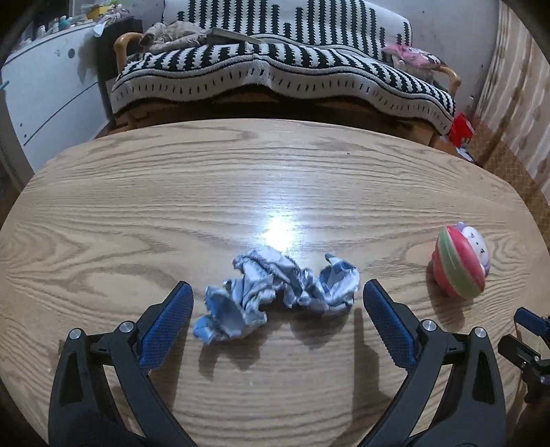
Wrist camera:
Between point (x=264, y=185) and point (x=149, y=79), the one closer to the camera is point (x=264, y=185).
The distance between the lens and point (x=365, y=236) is 6.0 inches.
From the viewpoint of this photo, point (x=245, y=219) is 6.1 inches away.
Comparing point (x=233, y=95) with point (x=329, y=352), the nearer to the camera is point (x=329, y=352).
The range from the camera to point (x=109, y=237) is 5.2 inches.
